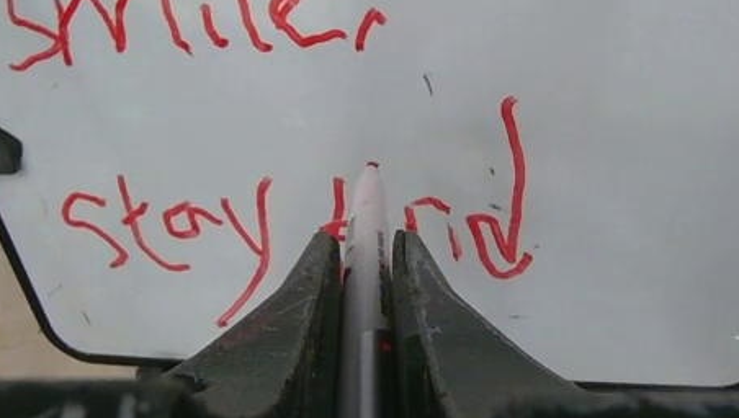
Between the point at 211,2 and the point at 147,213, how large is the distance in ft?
0.304

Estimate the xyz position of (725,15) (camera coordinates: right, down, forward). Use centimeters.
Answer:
(9.7, -5.3, 18.6)

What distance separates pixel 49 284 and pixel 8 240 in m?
0.025

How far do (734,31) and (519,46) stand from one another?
59mm

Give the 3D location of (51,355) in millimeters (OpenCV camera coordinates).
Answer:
(-157, 72, 361)

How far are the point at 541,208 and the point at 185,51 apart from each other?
0.422 ft

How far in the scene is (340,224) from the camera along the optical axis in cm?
25.6

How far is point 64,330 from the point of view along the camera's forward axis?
12.76 inches

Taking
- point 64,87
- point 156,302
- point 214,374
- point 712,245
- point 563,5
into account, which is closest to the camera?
point 214,374

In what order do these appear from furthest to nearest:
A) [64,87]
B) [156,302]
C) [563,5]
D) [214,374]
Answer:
[156,302] > [64,87] > [563,5] > [214,374]

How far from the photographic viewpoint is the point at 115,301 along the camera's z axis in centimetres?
30.6

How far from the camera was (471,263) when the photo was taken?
252 millimetres

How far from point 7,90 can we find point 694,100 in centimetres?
23.4

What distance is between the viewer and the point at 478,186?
23.5 cm

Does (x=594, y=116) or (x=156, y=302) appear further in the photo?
(x=156, y=302)

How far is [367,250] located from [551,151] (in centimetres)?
11.3

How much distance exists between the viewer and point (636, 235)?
0.758 ft

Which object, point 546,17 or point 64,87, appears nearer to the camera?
point 546,17

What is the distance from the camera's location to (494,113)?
21.9 centimetres

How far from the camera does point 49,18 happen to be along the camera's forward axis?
0.780 ft

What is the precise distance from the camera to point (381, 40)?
214 mm

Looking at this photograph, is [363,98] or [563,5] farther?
[363,98]

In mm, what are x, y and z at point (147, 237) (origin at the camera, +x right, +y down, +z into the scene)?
(-87, 11, 282)
